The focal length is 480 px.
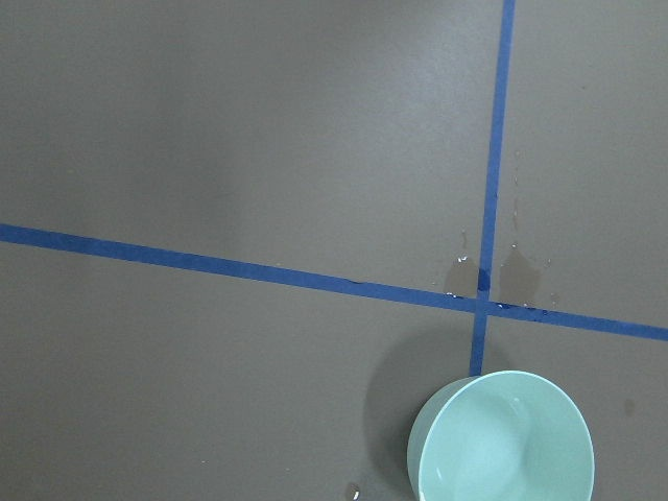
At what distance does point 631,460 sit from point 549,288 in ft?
0.481

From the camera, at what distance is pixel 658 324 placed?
0.383 m

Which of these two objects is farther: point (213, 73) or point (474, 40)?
point (474, 40)

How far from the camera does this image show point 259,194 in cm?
31.6

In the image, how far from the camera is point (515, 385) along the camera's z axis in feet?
1.031

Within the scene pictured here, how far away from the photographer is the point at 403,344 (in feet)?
1.083

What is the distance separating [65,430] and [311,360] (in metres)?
0.148

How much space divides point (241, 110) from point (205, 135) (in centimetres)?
2.9

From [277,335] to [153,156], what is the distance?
13.7 cm

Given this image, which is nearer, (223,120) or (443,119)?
(223,120)

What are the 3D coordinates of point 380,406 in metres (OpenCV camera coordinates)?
(0.031, 0.102, 0.322)

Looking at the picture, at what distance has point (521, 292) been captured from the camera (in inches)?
14.01

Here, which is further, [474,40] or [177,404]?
[474,40]

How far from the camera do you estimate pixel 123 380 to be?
0.286 meters

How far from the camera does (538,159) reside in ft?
1.212

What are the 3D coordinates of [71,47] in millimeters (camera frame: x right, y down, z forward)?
(-161, -126, 296)

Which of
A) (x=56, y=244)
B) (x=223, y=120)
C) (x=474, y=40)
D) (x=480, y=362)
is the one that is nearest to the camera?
(x=56, y=244)

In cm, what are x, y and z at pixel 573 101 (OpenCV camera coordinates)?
(18.9, -11.9, 38.2)

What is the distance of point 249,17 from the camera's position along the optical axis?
325 millimetres

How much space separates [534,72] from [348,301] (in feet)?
0.762

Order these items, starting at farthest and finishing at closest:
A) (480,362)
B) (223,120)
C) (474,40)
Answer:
(474,40)
(480,362)
(223,120)

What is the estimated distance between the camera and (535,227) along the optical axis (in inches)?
14.32

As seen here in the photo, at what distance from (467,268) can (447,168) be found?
74mm
